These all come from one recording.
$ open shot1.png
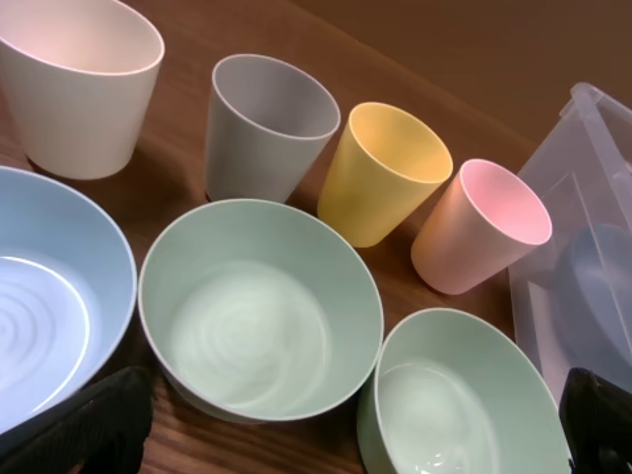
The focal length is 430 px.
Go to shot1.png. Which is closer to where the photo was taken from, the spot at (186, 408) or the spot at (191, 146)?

The spot at (186, 408) is nearer.

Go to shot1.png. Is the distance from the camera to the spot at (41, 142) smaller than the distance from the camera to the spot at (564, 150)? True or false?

true

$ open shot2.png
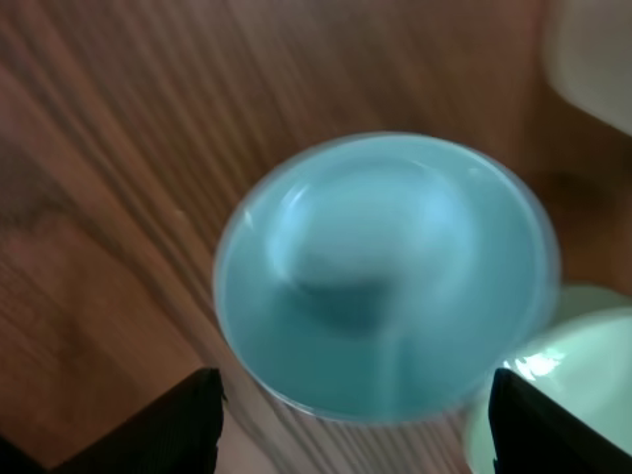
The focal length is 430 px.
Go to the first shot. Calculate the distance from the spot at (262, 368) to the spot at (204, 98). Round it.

9 inches

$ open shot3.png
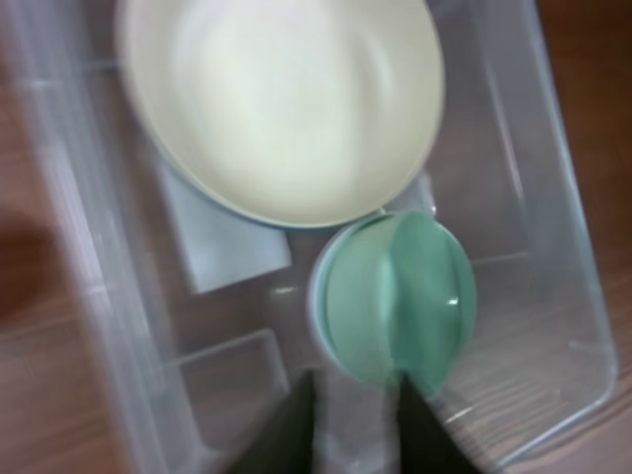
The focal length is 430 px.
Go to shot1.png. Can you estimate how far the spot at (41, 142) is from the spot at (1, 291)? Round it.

Roughly 3 inches.

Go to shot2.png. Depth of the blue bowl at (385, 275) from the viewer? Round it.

The camera is 8 inches from the blue bowl at (385, 275).

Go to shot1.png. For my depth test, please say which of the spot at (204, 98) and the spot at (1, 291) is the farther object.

The spot at (204, 98) is the farther one.

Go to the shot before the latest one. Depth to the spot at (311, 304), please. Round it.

8 inches or so.

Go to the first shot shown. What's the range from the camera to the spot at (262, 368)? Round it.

Depth: 9 inches.

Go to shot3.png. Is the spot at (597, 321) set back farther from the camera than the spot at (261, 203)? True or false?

true

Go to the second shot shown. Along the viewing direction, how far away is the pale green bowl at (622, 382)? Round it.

About 9 inches from the camera.

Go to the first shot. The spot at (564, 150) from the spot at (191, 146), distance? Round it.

Roughly 11 inches in a straight line.

